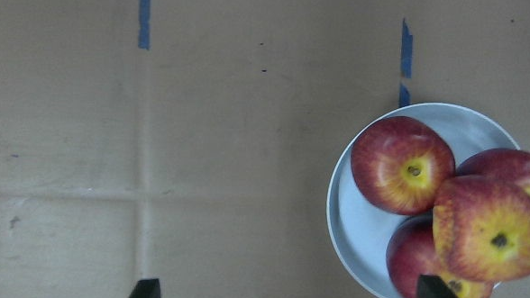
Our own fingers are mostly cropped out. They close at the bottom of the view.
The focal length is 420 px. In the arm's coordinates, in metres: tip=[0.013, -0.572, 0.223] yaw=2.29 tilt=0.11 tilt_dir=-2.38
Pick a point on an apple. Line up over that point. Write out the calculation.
Apple: at (402, 160)
Spot straight below the gripper: (270, 202)
Gap right in the image ≈ 0.097 m
Gap up in the image ≈ 0.041 m
Image right, in the arm's axes = (cos(yaw), sin(yaw)) = (cos(2.29), sin(2.29)) = (-0.659, 0.752)
Image up, in the arm's axes = (-sin(yaw), cos(yaw)) = (-0.752, -0.659)
Move = gap right × image right + gap up × image up = 0.097 × (-0.659, 0.752) + 0.041 × (-0.752, -0.659) = (-0.095, 0.046) m
Goal = tip + move = (0.013, -0.572) + (-0.095, 0.046) = (-0.082, -0.526) m
Length of the move = √((-0.095)² + 0.046²) = 0.106 m
Lined up already (within 0.02 m)? 0.106 ≥ 0.02, so no
